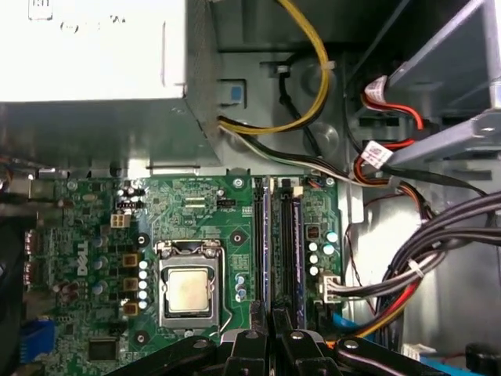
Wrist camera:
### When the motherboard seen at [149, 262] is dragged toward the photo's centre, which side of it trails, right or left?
Left

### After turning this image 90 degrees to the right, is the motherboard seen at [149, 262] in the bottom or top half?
Top

